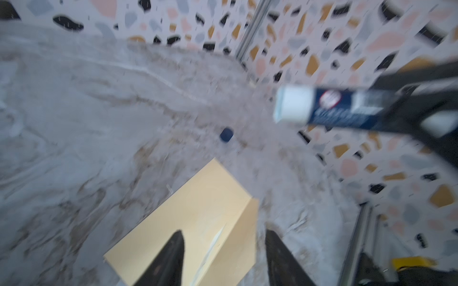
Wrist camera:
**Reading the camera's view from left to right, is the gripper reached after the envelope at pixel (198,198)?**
yes

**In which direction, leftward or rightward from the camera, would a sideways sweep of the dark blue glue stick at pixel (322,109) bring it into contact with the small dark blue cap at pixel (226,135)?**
leftward

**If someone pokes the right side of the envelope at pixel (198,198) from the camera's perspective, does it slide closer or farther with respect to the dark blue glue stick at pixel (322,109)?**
farther

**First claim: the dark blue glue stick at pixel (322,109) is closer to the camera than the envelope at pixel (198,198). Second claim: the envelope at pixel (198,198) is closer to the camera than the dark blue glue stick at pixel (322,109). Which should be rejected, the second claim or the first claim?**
the second claim

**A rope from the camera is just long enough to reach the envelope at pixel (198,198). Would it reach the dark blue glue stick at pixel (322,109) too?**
yes

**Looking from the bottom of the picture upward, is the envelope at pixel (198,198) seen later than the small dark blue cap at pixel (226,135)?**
no

